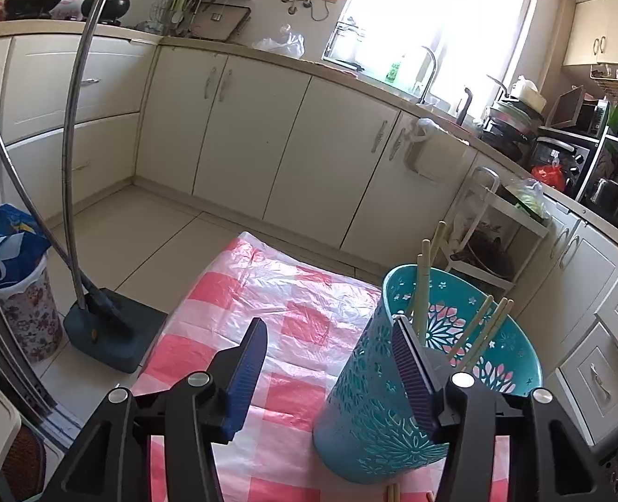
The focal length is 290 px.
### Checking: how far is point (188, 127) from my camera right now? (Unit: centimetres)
111.6 cm

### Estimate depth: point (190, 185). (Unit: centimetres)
125.6 cm

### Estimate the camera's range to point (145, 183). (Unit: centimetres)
127.5 cm

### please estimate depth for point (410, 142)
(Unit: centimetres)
101.2 cm

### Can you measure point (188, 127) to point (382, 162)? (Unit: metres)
0.865 m

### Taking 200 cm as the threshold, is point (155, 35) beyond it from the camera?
no

